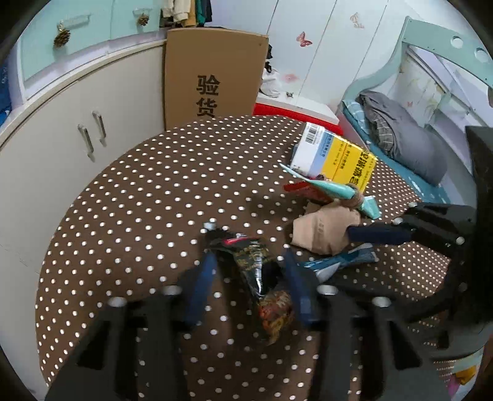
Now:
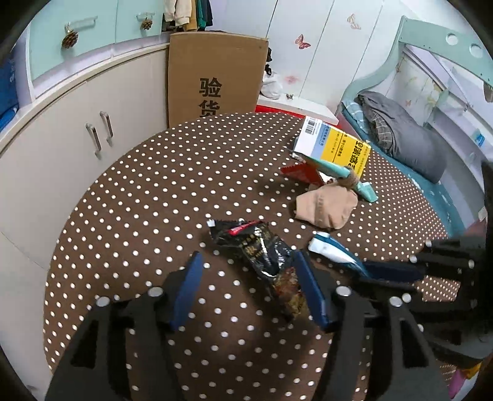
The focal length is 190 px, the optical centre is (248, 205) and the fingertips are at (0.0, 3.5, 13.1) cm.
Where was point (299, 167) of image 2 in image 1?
[298, 187]
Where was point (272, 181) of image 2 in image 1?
[266, 198]
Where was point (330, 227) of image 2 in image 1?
[329, 254]
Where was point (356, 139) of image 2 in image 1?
[361, 149]
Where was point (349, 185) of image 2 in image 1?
[352, 206]
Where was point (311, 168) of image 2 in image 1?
[312, 189]
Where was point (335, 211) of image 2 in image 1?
[335, 238]
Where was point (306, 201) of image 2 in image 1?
[304, 225]
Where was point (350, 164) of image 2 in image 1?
[353, 178]
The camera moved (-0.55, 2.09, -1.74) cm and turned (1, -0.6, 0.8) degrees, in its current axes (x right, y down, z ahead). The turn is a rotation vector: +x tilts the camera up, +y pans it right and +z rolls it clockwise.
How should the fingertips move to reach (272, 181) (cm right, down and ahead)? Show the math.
Same point in image 1: (266, 198)
Lens distortion: small
Without the rotation = (266, 198) rotated by (-1, 0.6, -0.8) degrees = (268, 201)
Shift in y = 201 − 181 = 20 px
Pixels from centre = 201 − 205 = -4 px
Depth = (focal length × move down − pixels from centre × move ahead) ÷ shift = (190 × 2.09 − (-4) × (-1.74)) ÷ 20 = (397.1 − 6.96) ÷ 20 = 390.14 ÷ 20 = 19.5 cm
Right of the camera = (x − centre x) × depth ÷ focal length = (272 − 248) × 19.5 ÷ 190 = 2.5 cm
Down from the camera = (y − centre y) × depth ÷ focal length = (181 − 205) × 19.5 ÷ 190 = -2.5 cm
Offset = (right, down, depth) − fingertips = (2.5, -2.5, 19.5) − (0.0, 3.5, 13.1) = (2.5, -6.0, 6.4) cm
Would closing now pinch that exact spot? no
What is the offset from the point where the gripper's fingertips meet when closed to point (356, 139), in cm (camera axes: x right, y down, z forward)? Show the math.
Same point in image 1: (361, 149)
Lens distortion: too large to triangulate
Estimated depth ≈ 19.4 cm
Right of the camera ≈ 13.3 cm
Down from the camera ≈ -8.1 cm
Offset = (right, down, depth) − fingertips = (13.3, -8.1, 19.4) − (0.0, 3.5, 13.1) = (13.3, -11.6, 6.3) cm
Would closing now pinch that exact spot? no
